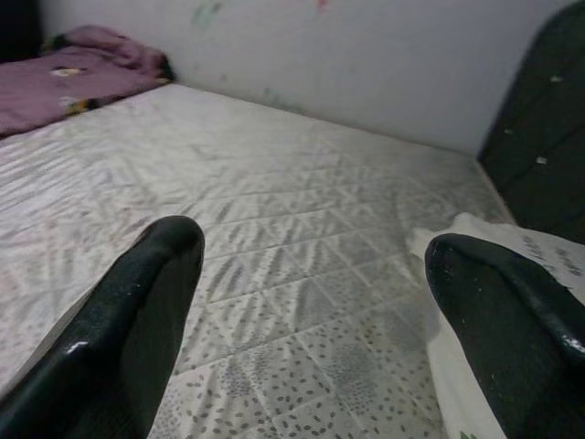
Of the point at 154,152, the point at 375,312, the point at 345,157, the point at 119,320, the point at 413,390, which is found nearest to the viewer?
the point at 119,320

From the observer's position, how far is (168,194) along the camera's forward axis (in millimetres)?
820

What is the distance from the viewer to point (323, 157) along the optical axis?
3.771 ft

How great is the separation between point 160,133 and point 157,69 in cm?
49.1

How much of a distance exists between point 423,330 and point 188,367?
1.249ft

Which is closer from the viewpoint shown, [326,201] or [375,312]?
[375,312]

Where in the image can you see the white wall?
(320, 55)

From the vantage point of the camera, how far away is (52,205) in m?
0.717

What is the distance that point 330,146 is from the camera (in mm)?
1244

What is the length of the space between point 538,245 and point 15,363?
2.495ft

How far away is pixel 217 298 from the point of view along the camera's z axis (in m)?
0.591

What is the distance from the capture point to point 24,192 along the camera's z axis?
2.414 ft

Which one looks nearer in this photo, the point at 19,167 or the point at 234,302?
the point at 234,302

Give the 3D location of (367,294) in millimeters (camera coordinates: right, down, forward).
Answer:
(134, 135, 665)

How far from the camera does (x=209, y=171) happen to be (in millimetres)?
939

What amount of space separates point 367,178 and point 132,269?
1.045m

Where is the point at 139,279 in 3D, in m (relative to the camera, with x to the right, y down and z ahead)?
(-0.028, 0.011, 0.068)

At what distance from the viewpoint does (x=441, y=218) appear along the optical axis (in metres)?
0.960
